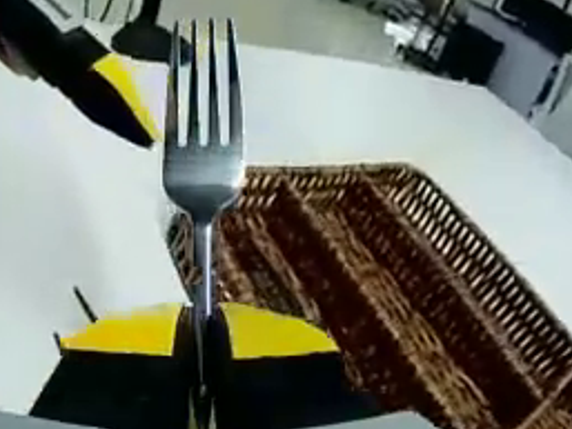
Say which is nearer to the lens: pixel (372, 298) or pixel (510, 54).
=> pixel (372, 298)
What's the distance from my viewpoint to pixel (241, 316), in cm?
=> 11.0 centimetres
Depth reading at pixel (67, 143), in cm?
=> 35.0 centimetres
How much extra distance from the camera does pixel (310, 172) have compared with pixel (417, 387), in cm?
=> 11.2 centimetres
Estimate, in the real 3D scene, the distance from pixel (510, 54) to pixel (504, 81). In cm, please.
=> 22.7 centimetres
